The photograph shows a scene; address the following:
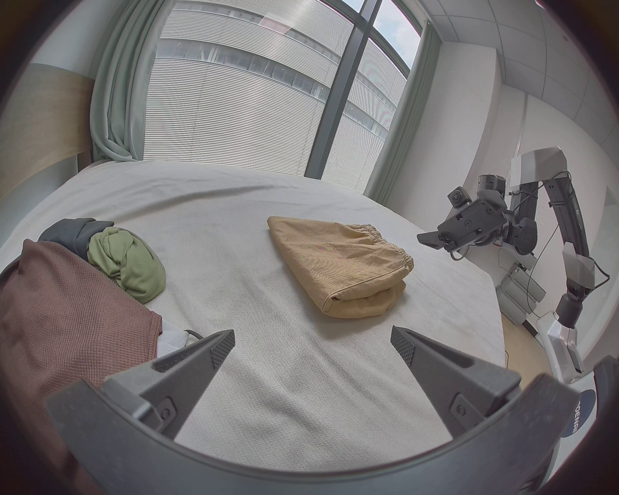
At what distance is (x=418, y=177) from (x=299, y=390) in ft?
7.290

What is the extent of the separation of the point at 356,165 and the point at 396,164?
54.2 cm

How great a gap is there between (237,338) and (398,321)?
0.792 feet

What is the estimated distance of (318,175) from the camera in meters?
1.393

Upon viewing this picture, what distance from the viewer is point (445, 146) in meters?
1.340

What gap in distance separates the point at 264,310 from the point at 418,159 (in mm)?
2250

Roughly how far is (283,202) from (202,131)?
84.7 centimetres

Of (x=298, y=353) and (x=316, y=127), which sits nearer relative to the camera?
(x=298, y=353)

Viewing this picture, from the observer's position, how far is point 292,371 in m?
0.144

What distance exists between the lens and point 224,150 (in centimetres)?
94.7

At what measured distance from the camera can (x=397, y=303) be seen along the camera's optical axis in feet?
0.925

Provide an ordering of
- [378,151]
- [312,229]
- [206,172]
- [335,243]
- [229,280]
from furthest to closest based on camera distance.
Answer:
[378,151] → [206,172] → [312,229] → [335,243] → [229,280]

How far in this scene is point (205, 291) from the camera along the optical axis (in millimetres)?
190

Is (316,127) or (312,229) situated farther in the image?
(316,127)

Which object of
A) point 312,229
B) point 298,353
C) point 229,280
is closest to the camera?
point 298,353

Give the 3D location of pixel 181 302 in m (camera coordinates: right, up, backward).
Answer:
(-0.152, -0.066, -0.164)

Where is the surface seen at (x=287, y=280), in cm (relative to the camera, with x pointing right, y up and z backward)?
(-3.3, -5.1, -25.4)

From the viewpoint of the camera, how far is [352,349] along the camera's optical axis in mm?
185

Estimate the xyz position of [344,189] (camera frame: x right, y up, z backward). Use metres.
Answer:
(0.297, 0.481, -1.326)

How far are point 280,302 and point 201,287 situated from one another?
0.351ft

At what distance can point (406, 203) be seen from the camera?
1828 mm

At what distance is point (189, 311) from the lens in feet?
0.524

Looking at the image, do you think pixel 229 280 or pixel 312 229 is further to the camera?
pixel 312 229
